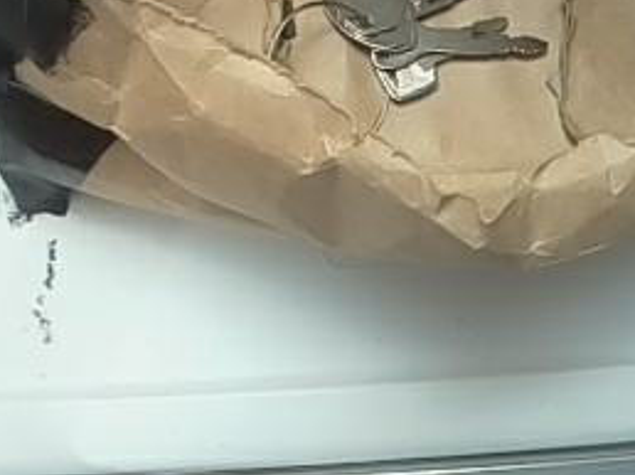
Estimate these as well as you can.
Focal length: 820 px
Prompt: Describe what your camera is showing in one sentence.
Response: A bunch of silver keys lies on crumpled brown paper, which rests on a white surface with a few dark marks at the left.

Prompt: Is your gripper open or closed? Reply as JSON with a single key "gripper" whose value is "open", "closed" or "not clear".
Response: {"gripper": "not clear"}

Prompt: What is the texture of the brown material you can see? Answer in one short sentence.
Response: It is crumpled and creased, with rough, uneven edges.

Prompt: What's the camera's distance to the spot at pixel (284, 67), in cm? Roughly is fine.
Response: 29 centimeters

